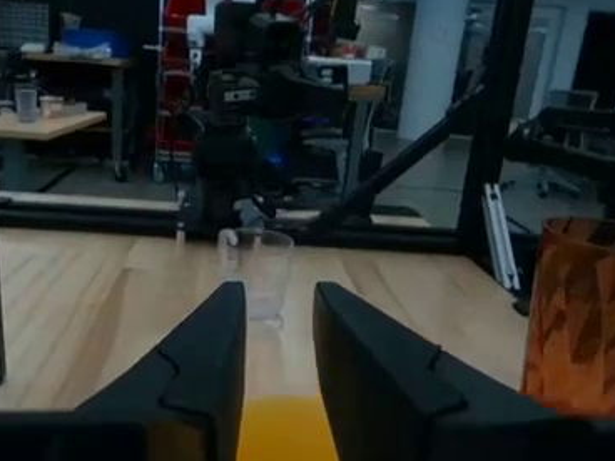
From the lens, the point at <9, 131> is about 2070 millimeters away.
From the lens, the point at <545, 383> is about 402 millimeters away.
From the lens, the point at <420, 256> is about 803 millimeters away.
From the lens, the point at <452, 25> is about 4857 millimeters away.
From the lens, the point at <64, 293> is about 547 millimeters away.
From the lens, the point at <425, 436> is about 62 millimeters away.
